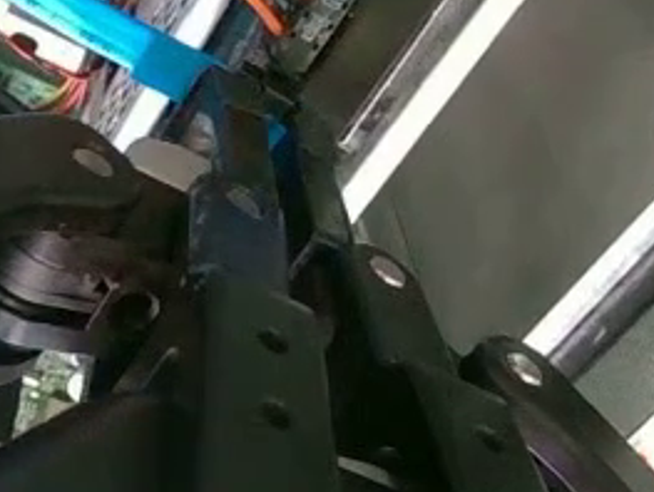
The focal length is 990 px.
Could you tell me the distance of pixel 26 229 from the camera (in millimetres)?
98

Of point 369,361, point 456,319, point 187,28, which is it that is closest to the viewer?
point 369,361

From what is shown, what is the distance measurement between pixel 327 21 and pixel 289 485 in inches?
3.86

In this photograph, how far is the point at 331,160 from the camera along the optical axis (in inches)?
5.90

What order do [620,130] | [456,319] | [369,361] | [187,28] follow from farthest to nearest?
1. [456,319]
2. [620,130]
3. [187,28]
4. [369,361]

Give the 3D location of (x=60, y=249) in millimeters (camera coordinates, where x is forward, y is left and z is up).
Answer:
(104, 29, 0)

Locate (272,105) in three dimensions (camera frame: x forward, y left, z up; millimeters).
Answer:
(156, 9, 22)

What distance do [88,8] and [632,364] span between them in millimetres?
110

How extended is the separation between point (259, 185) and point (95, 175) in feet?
0.08

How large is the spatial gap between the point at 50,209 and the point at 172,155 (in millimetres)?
29

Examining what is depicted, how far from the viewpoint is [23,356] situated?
0.11m

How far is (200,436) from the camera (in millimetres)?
75

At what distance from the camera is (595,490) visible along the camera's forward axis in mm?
113

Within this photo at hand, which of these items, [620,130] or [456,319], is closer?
[620,130]

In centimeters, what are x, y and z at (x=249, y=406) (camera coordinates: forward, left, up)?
(8.1, 0.6, -1.3)

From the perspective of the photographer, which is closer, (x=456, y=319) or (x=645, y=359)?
(x=645, y=359)

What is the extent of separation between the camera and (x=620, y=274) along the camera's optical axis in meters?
0.18

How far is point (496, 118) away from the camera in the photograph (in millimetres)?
273

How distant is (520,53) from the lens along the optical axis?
275 mm

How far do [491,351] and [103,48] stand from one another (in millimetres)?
77

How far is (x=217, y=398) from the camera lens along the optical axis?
7.9cm
